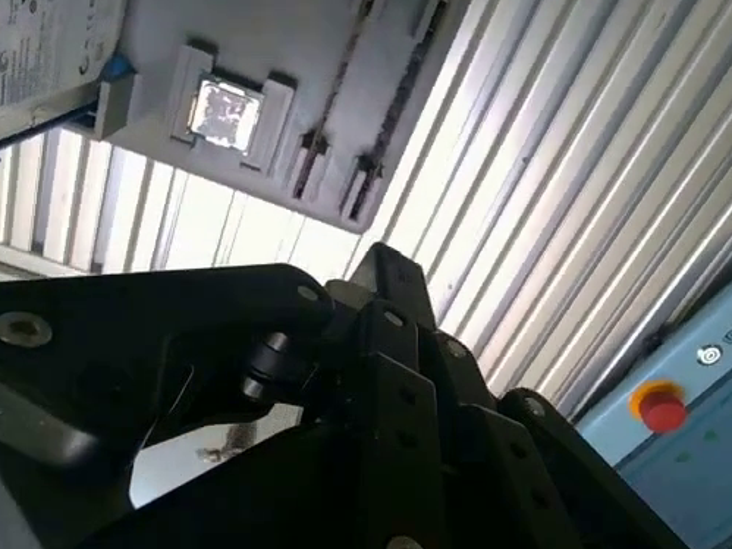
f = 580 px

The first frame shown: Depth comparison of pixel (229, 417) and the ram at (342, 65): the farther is the ram at (342, 65).
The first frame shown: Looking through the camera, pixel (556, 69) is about 34.0 centimeters away.
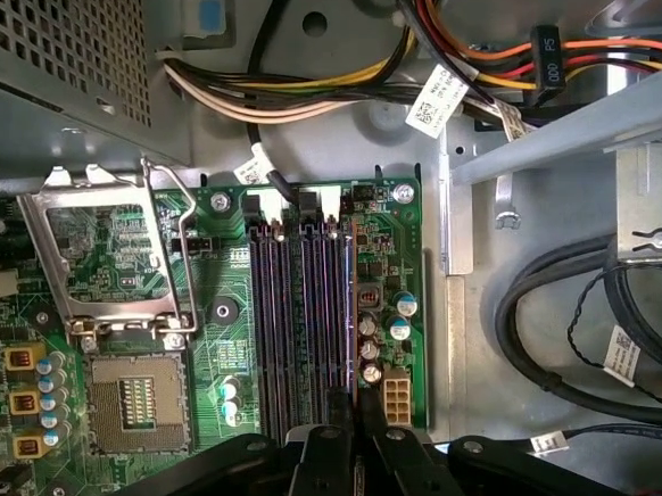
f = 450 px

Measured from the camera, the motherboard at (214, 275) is 18.0 centimeters away.
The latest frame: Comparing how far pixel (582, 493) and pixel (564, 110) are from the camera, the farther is pixel (564, 110).
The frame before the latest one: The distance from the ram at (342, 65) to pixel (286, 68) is 3.2 centimeters.
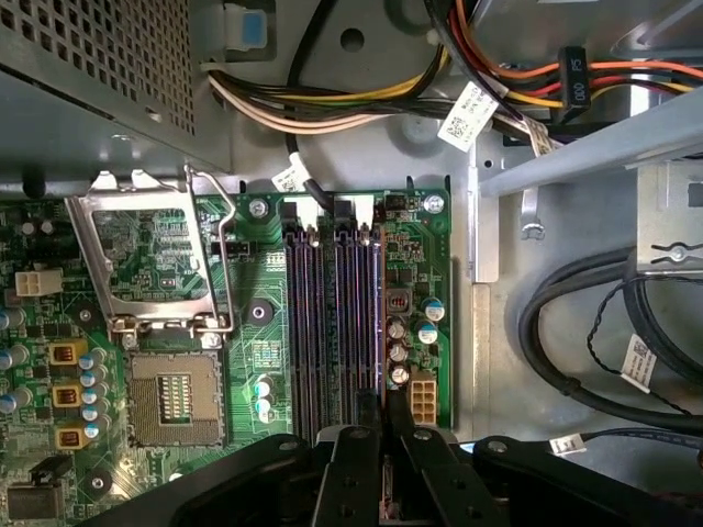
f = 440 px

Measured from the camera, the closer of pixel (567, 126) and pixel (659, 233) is pixel (659, 233).
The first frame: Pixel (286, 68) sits 33.2 centimeters from the camera.
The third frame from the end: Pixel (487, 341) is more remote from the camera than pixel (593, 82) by 8.6 centimeters.
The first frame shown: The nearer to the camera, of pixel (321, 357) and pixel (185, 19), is pixel (321, 357).
